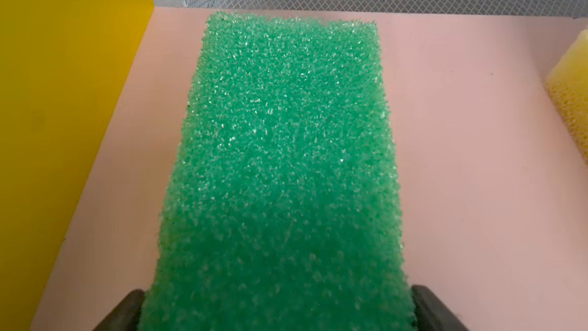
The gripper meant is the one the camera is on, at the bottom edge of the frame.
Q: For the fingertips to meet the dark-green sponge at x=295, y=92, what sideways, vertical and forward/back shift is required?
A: right: 1 centimeter, up: 4 centimeters, forward: 4 centimeters
